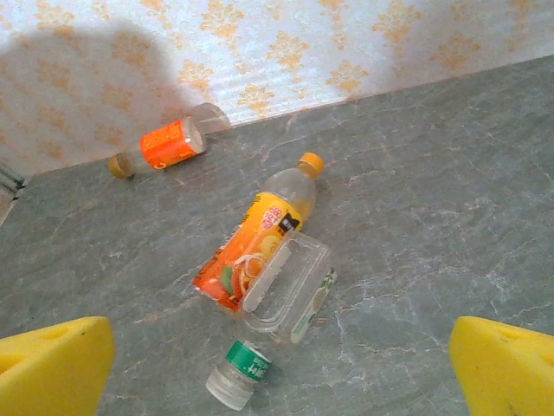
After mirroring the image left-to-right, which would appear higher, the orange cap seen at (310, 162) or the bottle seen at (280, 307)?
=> the orange cap
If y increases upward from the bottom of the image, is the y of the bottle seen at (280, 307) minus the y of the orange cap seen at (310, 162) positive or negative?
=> negative
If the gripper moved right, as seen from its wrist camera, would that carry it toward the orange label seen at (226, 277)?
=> no
